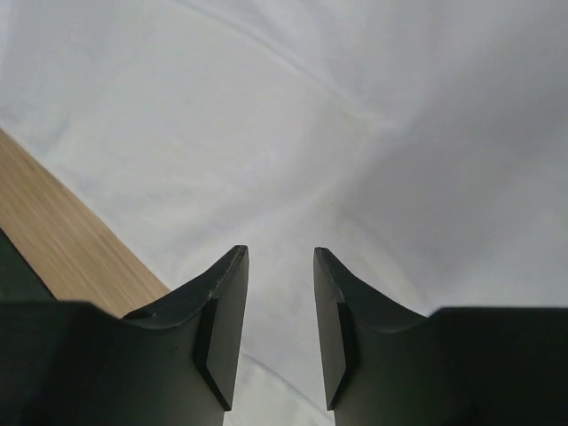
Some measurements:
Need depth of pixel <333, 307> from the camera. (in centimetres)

Around 8.8 centimetres.

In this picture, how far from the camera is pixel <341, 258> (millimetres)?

That's 219 millimetres.

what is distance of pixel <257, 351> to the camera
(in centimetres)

Around 26.7 centimetres.

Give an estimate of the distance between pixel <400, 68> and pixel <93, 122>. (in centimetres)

Approximately 25.4 centimetres.

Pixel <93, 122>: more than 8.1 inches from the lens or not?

yes

